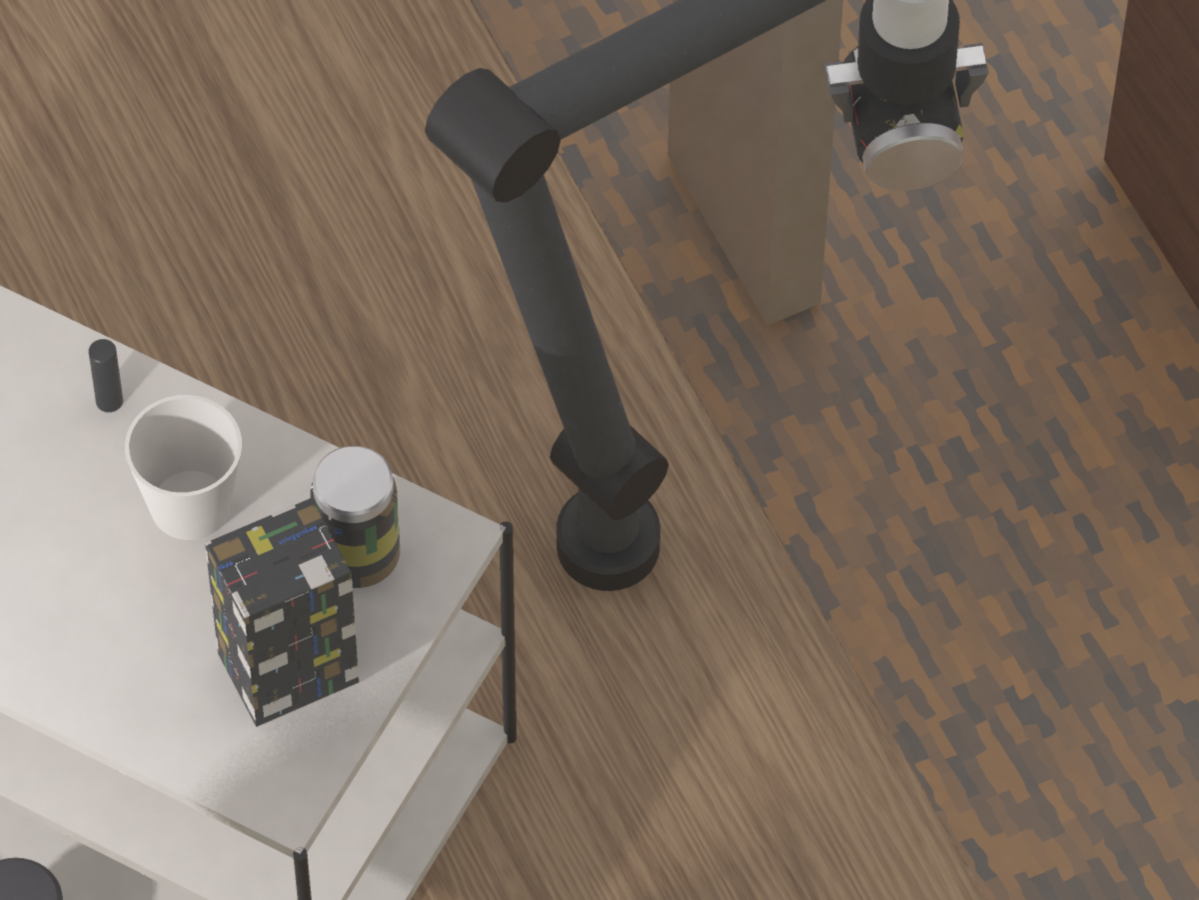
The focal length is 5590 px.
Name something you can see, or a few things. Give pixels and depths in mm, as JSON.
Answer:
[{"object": "cylinder", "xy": [105, 375], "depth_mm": 4068}, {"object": "box", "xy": [283, 611], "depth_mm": 3861}]

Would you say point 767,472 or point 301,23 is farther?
point 767,472

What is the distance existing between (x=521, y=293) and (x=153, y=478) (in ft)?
1.021

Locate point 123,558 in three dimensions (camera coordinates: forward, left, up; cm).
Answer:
(405.4, 34.6, -7.9)

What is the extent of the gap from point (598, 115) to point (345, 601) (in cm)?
38.4

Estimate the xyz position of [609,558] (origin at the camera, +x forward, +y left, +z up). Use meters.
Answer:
(4.401, -0.008, -0.085)

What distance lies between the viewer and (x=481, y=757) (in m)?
4.337

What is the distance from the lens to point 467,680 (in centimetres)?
418.8

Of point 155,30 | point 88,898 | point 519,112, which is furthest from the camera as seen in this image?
point 155,30

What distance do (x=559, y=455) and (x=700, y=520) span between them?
189 mm

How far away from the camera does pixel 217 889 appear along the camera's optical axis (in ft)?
13.454

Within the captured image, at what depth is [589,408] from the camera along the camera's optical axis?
4.169 meters

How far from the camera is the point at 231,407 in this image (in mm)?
4118

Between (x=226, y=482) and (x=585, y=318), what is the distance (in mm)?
288

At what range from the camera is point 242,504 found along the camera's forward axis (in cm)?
407.7

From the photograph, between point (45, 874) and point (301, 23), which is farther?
point (301, 23)

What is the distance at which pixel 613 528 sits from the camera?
437.0cm

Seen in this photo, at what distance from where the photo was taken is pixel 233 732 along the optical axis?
3984 millimetres
